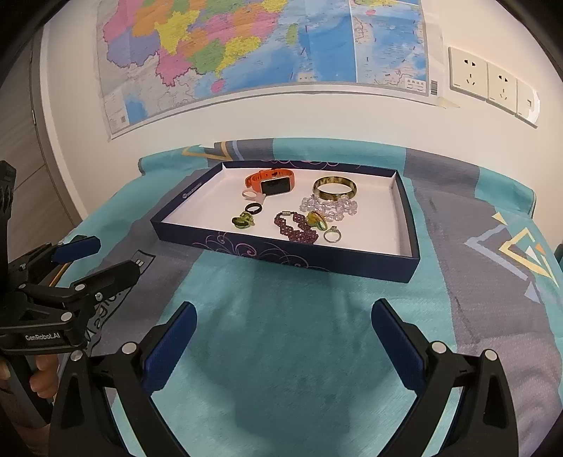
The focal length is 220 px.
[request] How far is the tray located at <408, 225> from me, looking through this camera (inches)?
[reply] 7.7 inches
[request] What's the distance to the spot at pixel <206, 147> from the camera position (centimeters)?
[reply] 43.5 centimeters
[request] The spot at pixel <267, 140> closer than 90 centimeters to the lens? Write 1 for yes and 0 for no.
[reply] 1
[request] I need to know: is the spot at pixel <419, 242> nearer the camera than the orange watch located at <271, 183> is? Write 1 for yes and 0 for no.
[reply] 1
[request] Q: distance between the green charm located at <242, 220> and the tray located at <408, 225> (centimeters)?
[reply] 18.3 centimeters
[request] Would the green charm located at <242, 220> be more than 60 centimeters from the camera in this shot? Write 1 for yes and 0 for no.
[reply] 0
